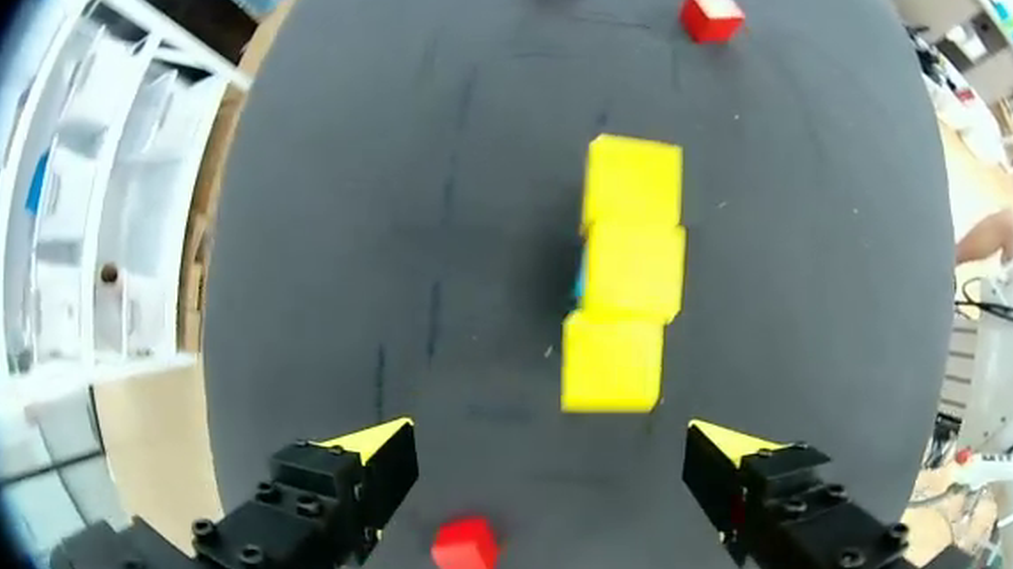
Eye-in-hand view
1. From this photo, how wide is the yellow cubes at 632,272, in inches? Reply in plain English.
About 1.3 inches across.
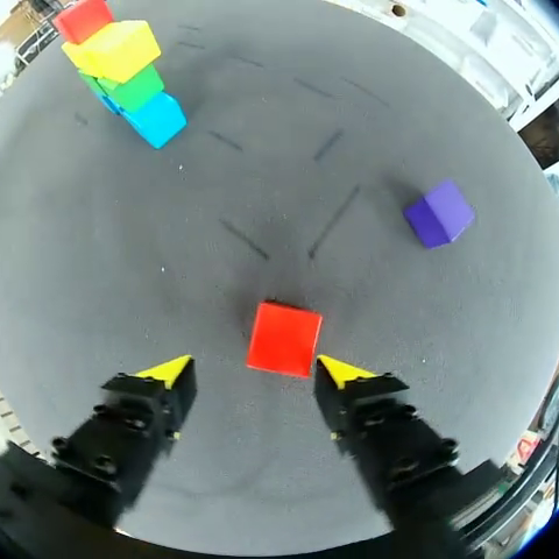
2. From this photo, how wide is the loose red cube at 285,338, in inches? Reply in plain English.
About 1.1 inches across.
